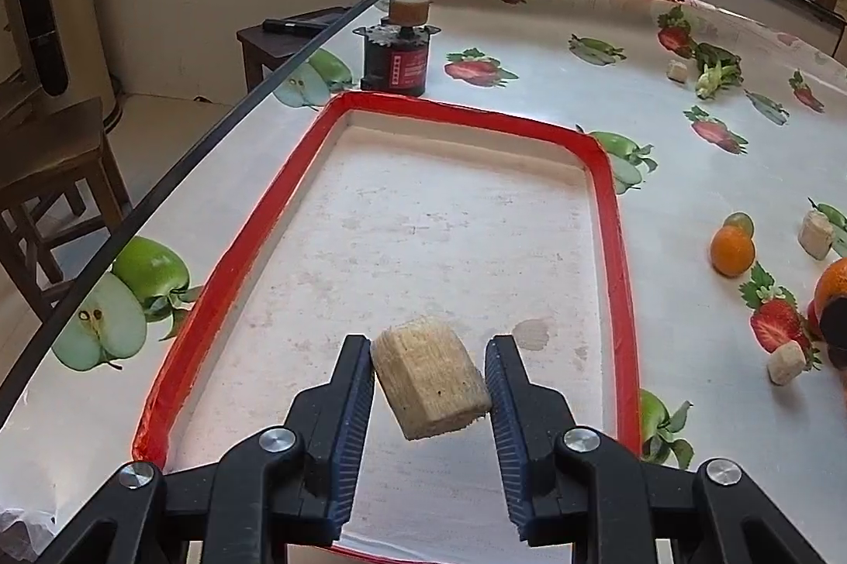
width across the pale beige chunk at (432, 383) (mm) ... 22
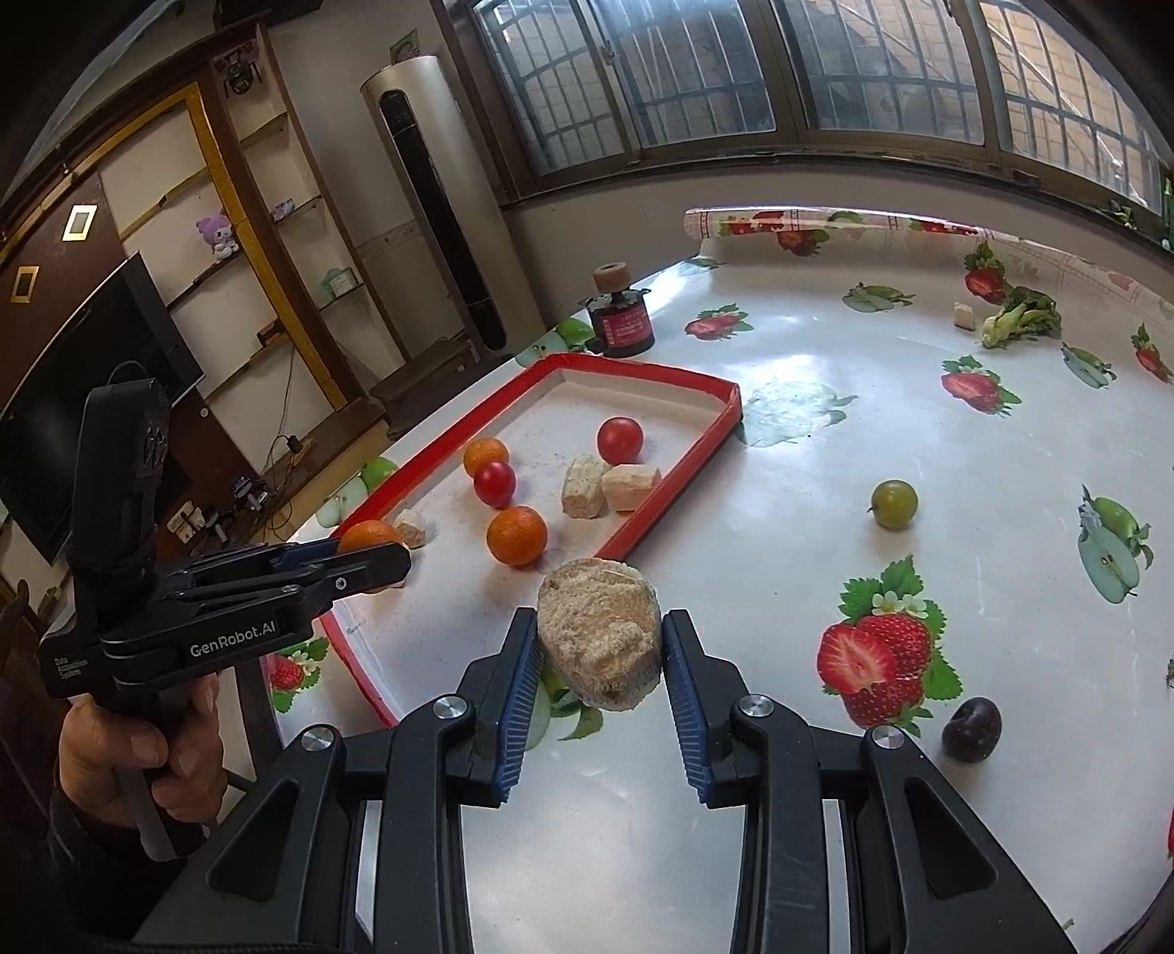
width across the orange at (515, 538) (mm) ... 36
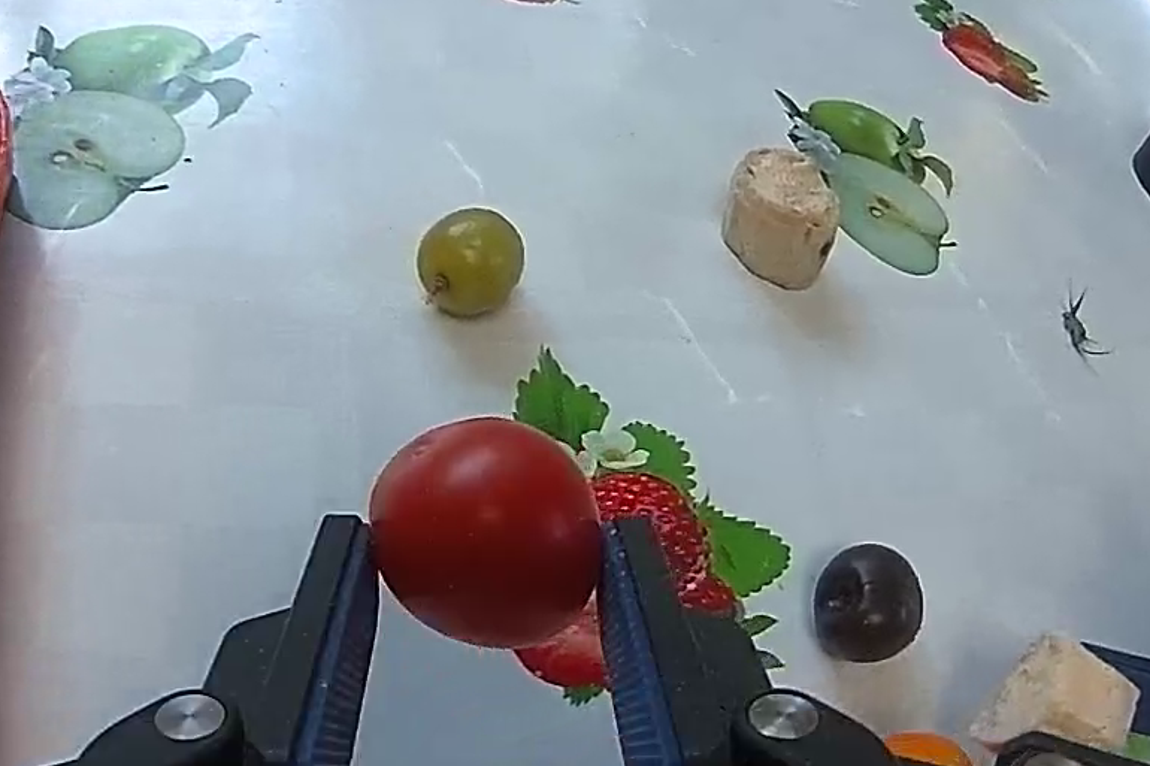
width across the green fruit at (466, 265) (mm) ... 26
